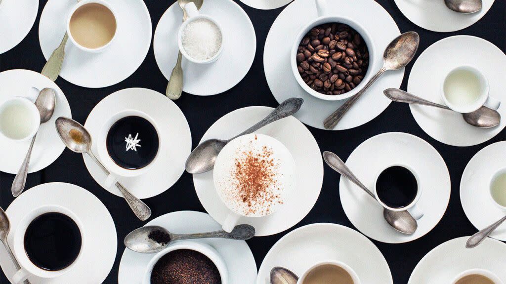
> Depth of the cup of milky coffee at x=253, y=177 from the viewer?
69.4 cm
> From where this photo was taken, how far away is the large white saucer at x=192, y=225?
74.0 cm
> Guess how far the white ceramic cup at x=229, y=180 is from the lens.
69.6 cm
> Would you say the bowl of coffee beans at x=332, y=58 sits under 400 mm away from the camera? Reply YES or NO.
NO
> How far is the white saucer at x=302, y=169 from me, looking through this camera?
72.7 cm
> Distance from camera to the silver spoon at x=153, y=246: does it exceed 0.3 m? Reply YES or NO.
YES
